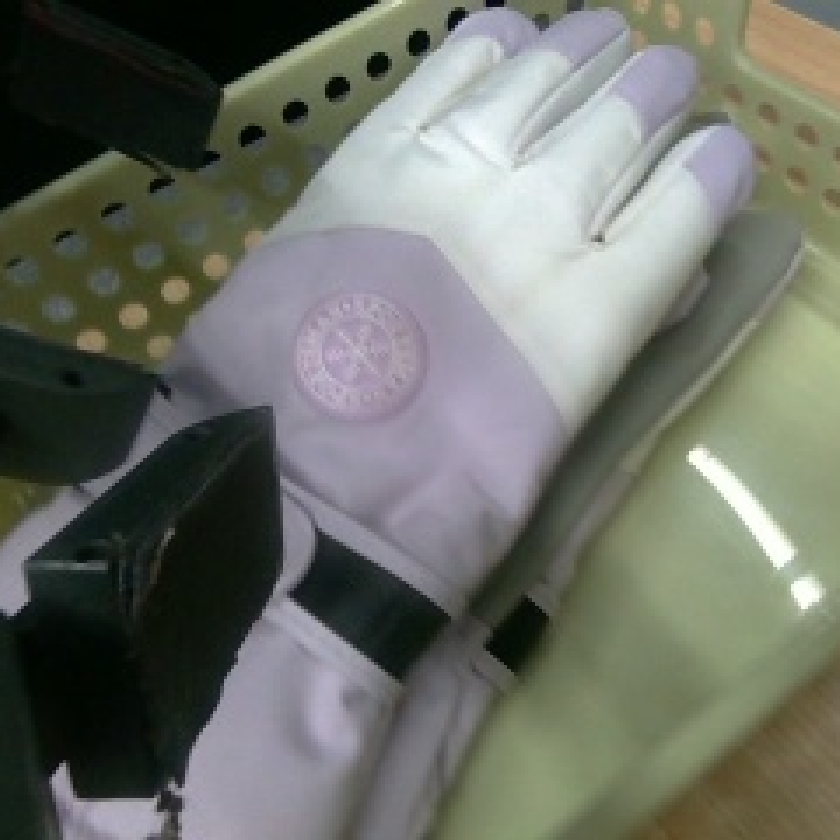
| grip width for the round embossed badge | 2.9cm |
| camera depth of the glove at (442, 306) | 17.8cm |
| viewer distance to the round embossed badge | 17.3cm |
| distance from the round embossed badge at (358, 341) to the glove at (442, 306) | 2.1cm |
